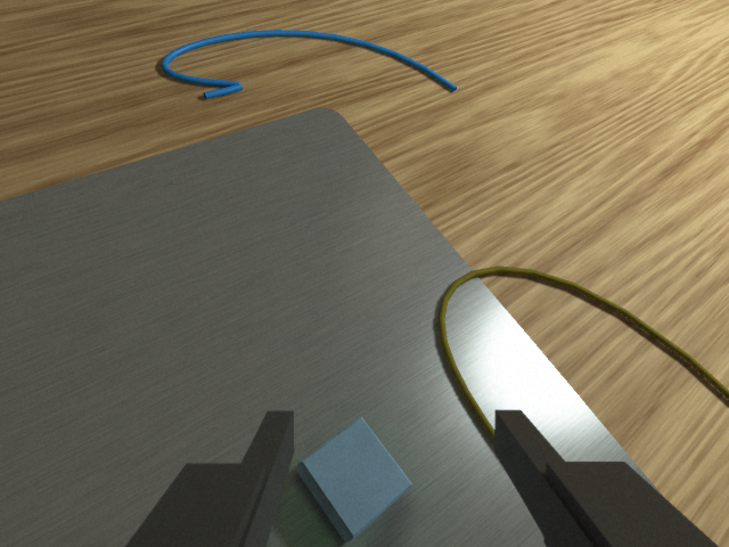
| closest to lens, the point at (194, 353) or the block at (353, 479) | the block at (353, 479) |
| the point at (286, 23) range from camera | 36 centimeters |
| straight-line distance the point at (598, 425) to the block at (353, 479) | 12 centimeters |
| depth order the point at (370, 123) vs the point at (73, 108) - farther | the point at (370, 123) |
